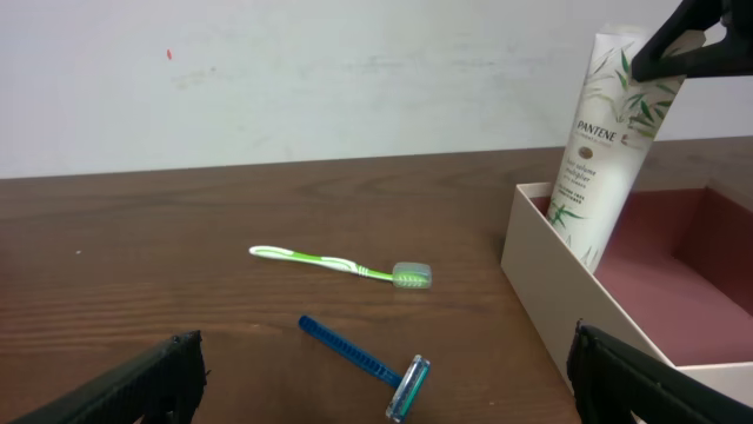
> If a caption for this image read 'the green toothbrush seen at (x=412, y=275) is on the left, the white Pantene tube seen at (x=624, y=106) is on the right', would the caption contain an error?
no
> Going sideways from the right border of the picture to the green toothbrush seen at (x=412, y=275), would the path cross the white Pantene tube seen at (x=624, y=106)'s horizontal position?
yes
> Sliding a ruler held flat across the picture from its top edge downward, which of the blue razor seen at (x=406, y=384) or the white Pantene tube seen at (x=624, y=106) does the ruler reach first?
the white Pantene tube
